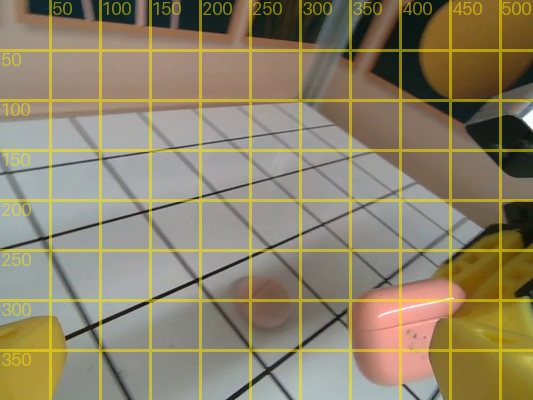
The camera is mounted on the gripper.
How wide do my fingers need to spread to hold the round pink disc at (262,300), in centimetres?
5.0
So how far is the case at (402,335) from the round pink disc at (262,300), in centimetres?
17.3
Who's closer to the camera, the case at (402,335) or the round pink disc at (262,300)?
case
